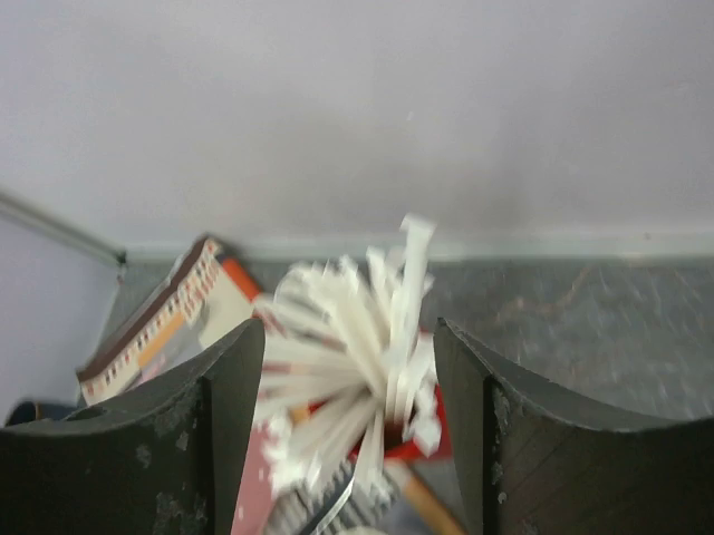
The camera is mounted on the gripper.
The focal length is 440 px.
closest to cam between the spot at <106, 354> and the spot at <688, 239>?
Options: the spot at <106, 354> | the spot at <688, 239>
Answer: the spot at <688, 239>
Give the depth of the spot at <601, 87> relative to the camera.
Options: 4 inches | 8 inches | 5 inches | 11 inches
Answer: 11 inches
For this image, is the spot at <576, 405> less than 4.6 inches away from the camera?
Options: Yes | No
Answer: Yes
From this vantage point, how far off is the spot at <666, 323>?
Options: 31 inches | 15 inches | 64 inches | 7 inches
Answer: 15 inches
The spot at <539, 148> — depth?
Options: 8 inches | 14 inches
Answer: 14 inches
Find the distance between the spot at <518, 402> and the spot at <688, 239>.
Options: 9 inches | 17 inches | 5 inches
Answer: 17 inches
